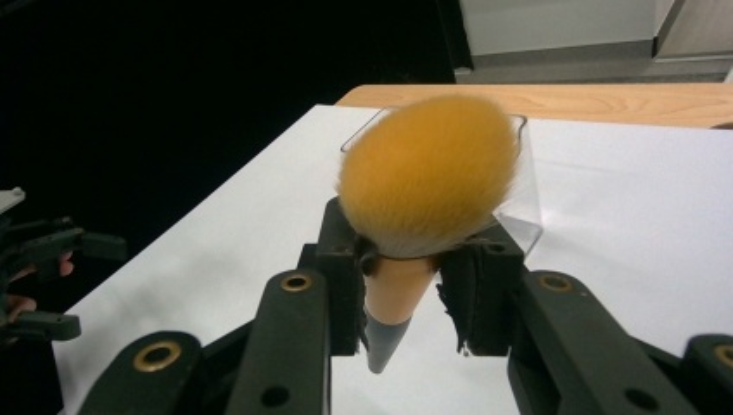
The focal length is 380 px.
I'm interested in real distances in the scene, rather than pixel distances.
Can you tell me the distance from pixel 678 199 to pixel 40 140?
1.040 meters

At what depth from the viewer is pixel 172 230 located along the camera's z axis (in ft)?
1.743

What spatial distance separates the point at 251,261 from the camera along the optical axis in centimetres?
41.2

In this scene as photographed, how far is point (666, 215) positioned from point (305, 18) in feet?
3.794

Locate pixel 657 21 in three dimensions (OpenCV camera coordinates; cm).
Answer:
(112.2, -71.3, 143.4)

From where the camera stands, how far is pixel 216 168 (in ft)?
3.468

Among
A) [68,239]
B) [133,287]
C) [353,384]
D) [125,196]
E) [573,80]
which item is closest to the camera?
[353,384]

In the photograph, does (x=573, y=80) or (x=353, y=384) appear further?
(x=573, y=80)

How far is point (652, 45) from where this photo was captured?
1467 mm

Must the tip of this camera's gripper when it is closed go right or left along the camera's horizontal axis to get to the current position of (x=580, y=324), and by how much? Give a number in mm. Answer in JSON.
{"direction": "right", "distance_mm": 25}

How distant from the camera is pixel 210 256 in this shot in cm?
45.2

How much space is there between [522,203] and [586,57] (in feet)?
5.720

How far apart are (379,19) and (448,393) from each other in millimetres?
1452

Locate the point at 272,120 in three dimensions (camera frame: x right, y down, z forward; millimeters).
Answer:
(-287, -266, 1152)

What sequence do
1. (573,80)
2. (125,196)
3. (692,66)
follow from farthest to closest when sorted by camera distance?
(573,80) > (692,66) > (125,196)

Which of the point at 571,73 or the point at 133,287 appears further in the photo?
the point at 571,73

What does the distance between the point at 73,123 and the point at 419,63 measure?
1.142m

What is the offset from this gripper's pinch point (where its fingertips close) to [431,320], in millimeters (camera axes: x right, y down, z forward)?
(39, 76, 161)

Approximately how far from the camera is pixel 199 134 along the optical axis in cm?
100.4

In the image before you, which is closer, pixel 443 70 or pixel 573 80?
pixel 443 70

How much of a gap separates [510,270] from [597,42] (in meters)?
1.905

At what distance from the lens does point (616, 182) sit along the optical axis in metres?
0.294

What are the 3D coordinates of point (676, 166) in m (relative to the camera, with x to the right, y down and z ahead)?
(0.235, -0.030, 0.282)

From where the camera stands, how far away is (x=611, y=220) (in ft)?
0.893

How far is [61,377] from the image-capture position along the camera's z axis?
1.290 feet

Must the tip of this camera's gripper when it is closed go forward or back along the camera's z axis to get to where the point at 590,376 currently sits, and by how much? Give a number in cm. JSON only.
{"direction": "back", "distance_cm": 6.4}

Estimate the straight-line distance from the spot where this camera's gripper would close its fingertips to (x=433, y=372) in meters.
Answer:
0.171
